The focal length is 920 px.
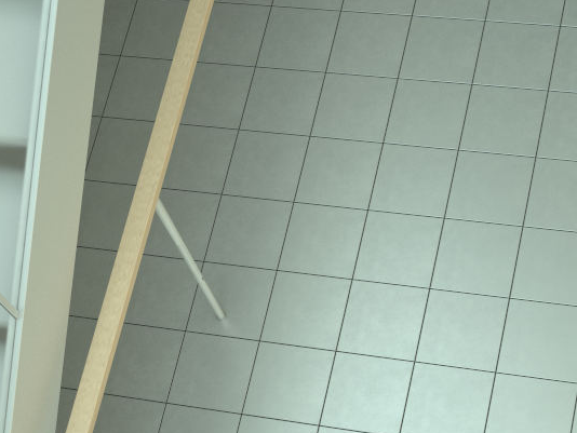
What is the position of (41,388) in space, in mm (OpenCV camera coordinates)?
(-741, 494, 2813)

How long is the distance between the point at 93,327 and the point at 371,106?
1522 mm

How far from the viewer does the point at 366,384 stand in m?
3.64

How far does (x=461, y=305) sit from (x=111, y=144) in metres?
1.76

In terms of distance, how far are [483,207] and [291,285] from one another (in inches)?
33.4

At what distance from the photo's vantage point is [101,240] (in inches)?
168

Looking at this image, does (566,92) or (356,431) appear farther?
(566,92)

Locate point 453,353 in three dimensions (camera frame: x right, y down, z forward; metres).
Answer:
(0.64, 0.50, 3.64)

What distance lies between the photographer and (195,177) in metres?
4.34

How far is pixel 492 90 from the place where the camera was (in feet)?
14.0

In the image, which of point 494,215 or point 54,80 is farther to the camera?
point 494,215

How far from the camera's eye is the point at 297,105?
4.44 metres

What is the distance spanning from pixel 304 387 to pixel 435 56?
160 centimetres

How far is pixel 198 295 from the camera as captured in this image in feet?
13.2

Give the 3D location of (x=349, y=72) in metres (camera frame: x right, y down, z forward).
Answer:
(0.27, -0.59, 4.48)

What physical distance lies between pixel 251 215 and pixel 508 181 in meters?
1.08

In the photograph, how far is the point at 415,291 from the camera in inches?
151

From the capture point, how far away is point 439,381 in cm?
359

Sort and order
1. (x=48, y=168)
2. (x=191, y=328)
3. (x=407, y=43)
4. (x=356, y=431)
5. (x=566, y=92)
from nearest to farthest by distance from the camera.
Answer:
1. (x=48, y=168)
2. (x=356, y=431)
3. (x=191, y=328)
4. (x=566, y=92)
5. (x=407, y=43)

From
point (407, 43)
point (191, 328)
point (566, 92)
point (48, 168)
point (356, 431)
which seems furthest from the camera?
point (407, 43)

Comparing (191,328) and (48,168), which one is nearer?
(48,168)

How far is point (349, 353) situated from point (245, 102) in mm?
1316

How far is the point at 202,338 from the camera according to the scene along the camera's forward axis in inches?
154
